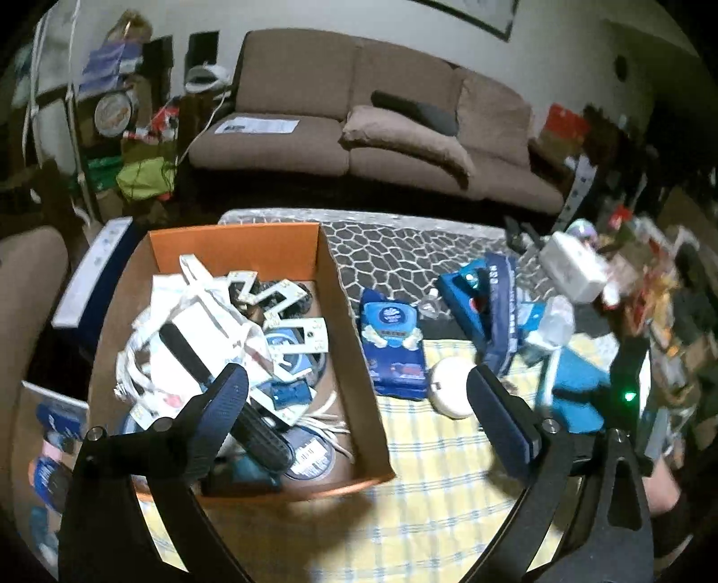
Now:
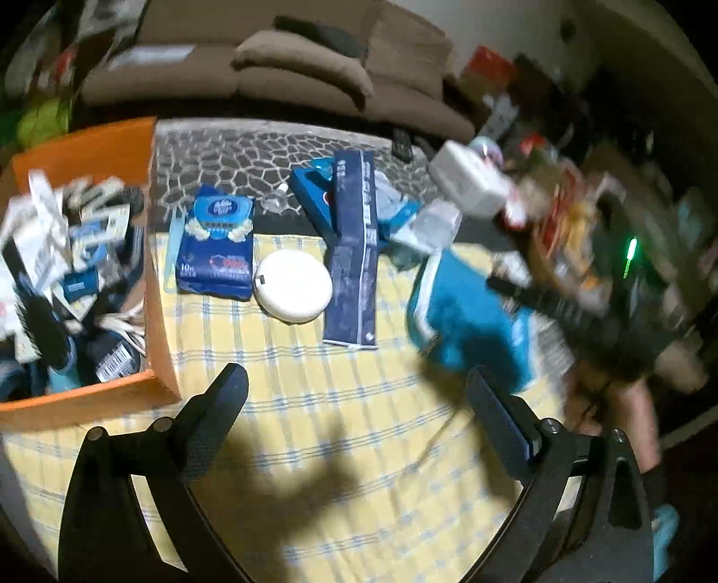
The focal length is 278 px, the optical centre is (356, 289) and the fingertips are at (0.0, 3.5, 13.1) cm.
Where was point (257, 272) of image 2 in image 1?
[431, 378]
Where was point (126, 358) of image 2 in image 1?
[320, 451]
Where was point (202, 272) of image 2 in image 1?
[385, 377]
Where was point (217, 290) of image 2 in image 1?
[398, 393]
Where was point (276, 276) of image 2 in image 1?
[446, 382]
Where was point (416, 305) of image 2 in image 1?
[542, 396]
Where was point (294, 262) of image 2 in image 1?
[459, 368]
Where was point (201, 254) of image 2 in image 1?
[383, 360]
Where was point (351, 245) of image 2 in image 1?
[500, 353]
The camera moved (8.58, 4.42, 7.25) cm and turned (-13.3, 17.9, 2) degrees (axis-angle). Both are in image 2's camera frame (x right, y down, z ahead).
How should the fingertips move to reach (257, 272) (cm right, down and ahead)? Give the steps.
Same point in image 1: (431, 378)
Lens distortion: too large to triangulate
Depth by eye ≈ 25.4 cm
Right of the camera ≈ -9.5 cm
Down from the camera ≈ -1.6 cm
Offset = (right, down, depth) - fingertips = (-9.5, -1.6, 25.4) - (0.0, 3.5, 13.1) = (-9.5, -5.1, 12.3) cm
Between the fingers? no
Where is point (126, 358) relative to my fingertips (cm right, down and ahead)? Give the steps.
Same point in image 1: (320, 451)
Lens distortion: too large to triangulate
Depth by eye ≈ 16.4 cm
Right of the camera ≈ -18.8 cm
Down from the camera ≈ 5.7 cm
Offset = (right, down, depth) - fingertips = (-18.8, 5.7, 16.4) - (0.0, 3.5, 13.1) = (-18.8, 2.2, 3.3) cm
Between the fingers? no
